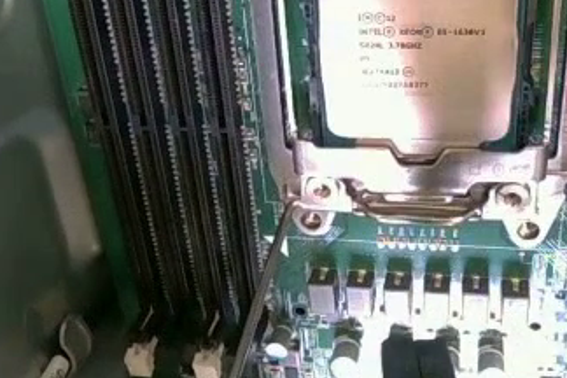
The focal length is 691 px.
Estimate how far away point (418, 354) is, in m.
0.140
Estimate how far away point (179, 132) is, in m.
0.174
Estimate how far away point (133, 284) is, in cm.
20.5
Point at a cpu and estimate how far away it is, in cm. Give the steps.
Position in the image: (415, 56)
Endpoints: (317, 63), (516, 63)
Size in pixels = 516 − 317 = 199 px
True size ≈ 4.4 cm
Depth = focal length × true size / size in pixels = 691 × 4.4 / 199 = 15.3 cm
